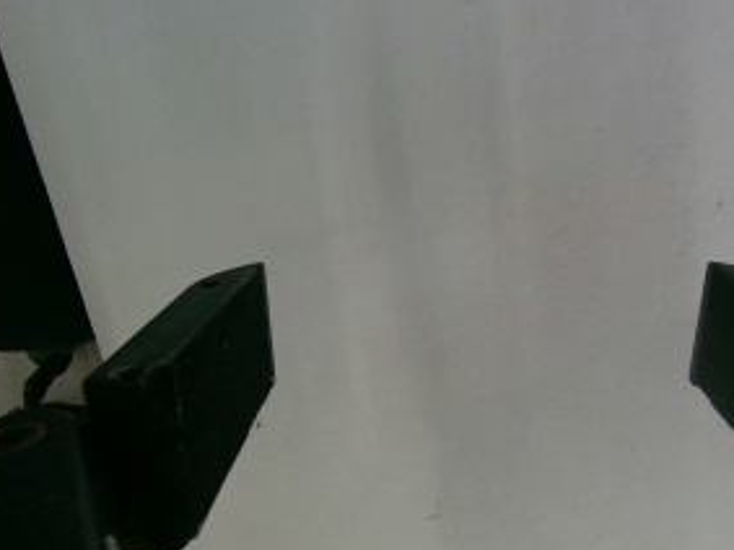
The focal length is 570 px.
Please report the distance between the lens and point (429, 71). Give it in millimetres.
170
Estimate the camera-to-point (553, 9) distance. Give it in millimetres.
162
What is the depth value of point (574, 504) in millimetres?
206
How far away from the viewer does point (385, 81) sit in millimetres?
171
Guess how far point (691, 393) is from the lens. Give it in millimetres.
192
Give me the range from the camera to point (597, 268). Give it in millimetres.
182
